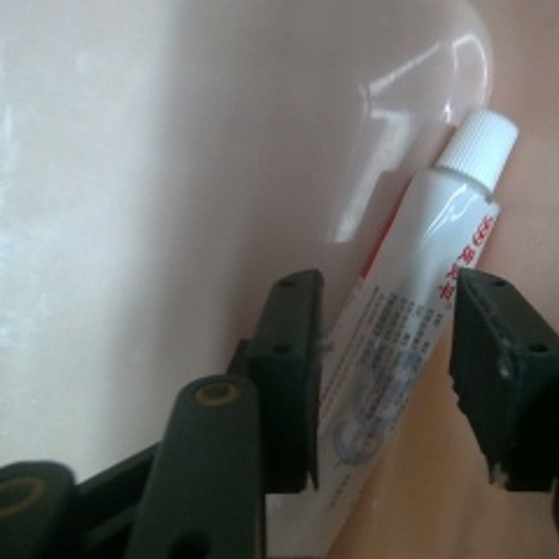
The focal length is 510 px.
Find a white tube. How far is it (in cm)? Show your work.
Pixel: (397, 310)
Opposite edges: (341, 312), (426, 355)
Size in the image = sqrt((426 - 341)**2 + (355 - 312)**2) = 95 px
True size ~ 2.3 cm
Depth = focal length * true size / size in the image = 510 * 2.3 / 95 = 12.3 cm
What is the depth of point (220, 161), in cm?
11.5
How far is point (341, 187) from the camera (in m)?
0.13
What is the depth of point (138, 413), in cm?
12.0
